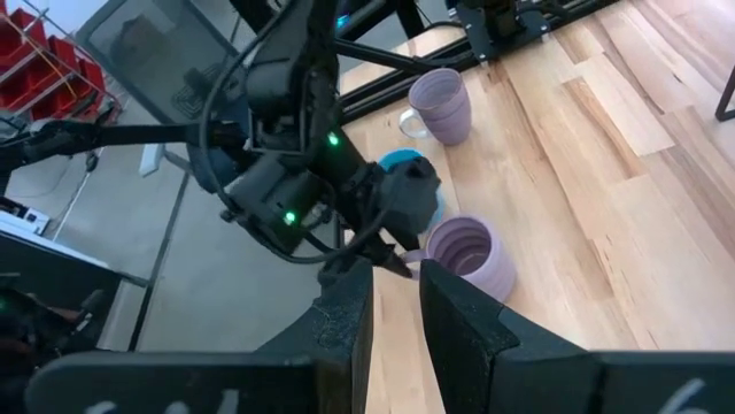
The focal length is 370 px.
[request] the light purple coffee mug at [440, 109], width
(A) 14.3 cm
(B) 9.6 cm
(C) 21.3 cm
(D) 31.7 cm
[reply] B
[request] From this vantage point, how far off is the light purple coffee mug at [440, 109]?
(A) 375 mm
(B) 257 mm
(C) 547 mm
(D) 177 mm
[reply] C
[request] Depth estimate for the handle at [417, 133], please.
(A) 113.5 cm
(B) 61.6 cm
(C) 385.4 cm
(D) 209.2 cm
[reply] B
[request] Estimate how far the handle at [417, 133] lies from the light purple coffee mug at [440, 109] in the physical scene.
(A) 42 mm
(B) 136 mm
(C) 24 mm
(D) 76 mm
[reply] D
